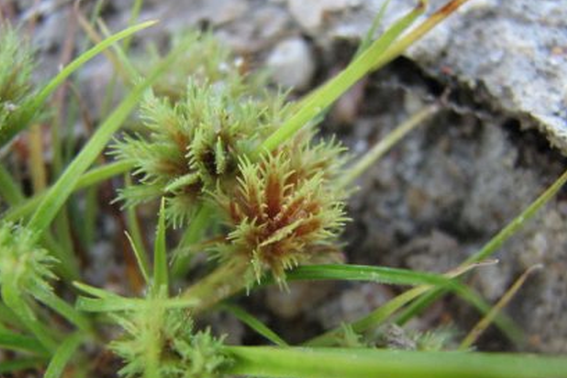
**Question:** Tell me the distance from the viewpoint to the spiky seed head at 193,146.
A) 7cm B) 11cm C) 19cm D) 33cm
**Answer:** A)

**Question:** Estimate the distance between the camera and the white pebble at 292,64.
A) 9cm B) 17cm
**Answer:** A)

**Question:** I need to know if the narrow grass-like leaf at 398,300 is closer than 20cm to the camera.
A) Yes B) No
**Answer:** A)

**Question:** What is the distance between the camera and the point at 174,203?
A) 2cm B) 1cm C) 4cm D) 7cm
**Answer:** D)

**Question:** Are the camera and the point at 382,231 separated by more than 4cm?
A) Yes B) No
**Answer:** A)

